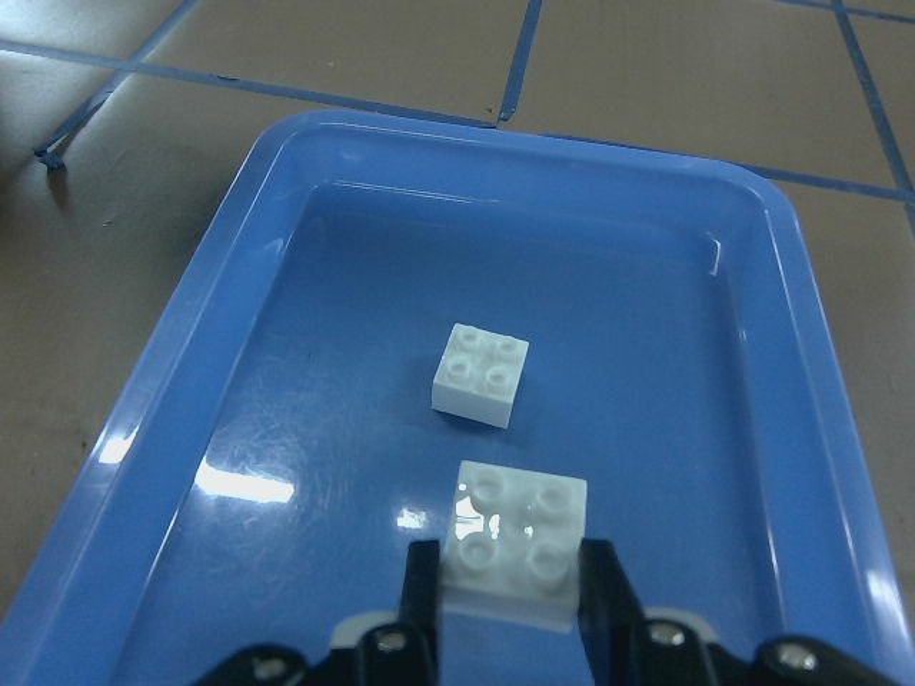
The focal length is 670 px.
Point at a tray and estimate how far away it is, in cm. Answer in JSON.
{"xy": [272, 460], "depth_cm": 25.7}
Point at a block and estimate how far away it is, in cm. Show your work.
Position in the image: (516, 529)
Opposite edges: (504, 619), (527, 471)
Apparent span = sqrt((527 - 504)^2 + (619 - 471)^2) = 150 px
True span ≈ 3.4 cm
Distance = focal length * true span / apparent span = 670 * 3.4 / 150 = 15.2 cm
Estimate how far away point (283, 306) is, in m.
0.30
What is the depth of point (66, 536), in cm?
20.5
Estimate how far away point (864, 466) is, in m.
0.23
